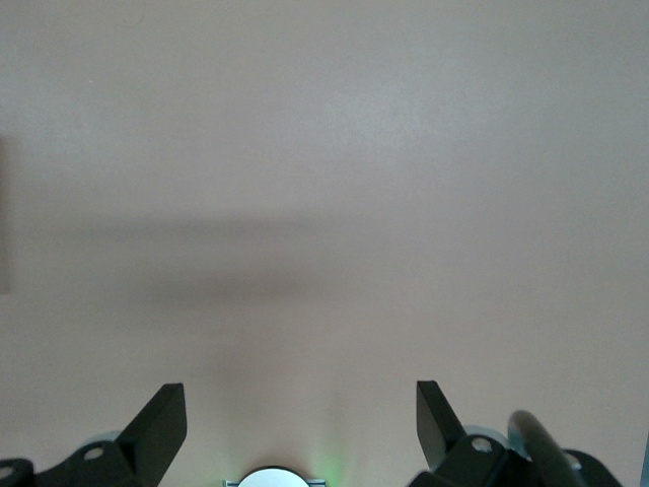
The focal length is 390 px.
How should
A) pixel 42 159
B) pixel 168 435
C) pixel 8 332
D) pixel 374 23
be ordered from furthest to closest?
1. pixel 8 332
2. pixel 42 159
3. pixel 374 23
4. pixel 168 435

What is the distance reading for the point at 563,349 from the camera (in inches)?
26.09

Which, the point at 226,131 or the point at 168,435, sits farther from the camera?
the point at 226,131

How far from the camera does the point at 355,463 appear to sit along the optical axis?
0.712 metres

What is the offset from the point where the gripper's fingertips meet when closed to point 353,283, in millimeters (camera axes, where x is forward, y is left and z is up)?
(476, -54, -3)

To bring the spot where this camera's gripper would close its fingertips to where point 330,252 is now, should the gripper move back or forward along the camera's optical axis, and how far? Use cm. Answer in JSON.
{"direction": "forward", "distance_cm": 46.5}

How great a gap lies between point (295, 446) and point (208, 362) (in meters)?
0.222

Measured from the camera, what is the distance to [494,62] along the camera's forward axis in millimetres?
569

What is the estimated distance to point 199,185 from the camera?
0.608m

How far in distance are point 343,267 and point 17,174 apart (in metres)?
0.530

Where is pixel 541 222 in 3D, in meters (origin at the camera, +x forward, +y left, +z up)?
(0.618, -0.339, 0.035)

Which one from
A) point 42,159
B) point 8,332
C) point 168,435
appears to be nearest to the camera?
point 168,435

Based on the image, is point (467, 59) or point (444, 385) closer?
point (467, 59)

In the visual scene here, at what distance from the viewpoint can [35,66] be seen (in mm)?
573

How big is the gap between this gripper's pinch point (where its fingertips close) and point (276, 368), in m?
0.536

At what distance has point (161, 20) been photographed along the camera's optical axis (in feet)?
1.836

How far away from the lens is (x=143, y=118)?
588 millimetres

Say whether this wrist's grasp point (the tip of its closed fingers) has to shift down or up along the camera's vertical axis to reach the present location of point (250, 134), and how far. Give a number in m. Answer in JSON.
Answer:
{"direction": "up", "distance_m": 0.227}

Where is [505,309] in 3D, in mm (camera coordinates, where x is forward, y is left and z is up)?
(648, -296, -108)

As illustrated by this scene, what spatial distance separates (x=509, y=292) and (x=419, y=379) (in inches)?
8.33

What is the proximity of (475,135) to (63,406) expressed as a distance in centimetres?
83.3

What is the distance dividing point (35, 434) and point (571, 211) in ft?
3.270

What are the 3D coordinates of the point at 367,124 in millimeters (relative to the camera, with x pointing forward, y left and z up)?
(588, -61, 181)

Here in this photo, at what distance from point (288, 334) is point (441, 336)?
0.257 m

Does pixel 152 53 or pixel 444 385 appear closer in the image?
pixel 152 53

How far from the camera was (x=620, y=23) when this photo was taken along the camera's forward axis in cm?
55.7

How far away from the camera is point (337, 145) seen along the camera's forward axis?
0.595 metres
